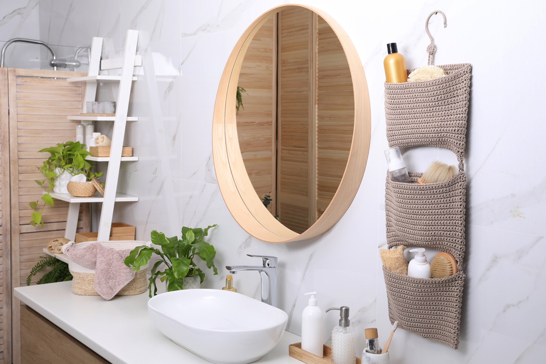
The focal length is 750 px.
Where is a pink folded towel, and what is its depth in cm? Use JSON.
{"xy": [103, 266], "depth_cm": 274.2}
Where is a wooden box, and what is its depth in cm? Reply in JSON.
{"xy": [113, 233], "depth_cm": 317.0}
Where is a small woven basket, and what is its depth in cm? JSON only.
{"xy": [89, 274], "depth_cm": 279.6}
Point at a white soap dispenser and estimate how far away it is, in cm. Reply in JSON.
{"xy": [312, 327], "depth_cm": 223.7}
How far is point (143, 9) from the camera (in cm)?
306.7
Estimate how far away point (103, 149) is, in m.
3.153
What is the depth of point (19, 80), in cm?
331.9
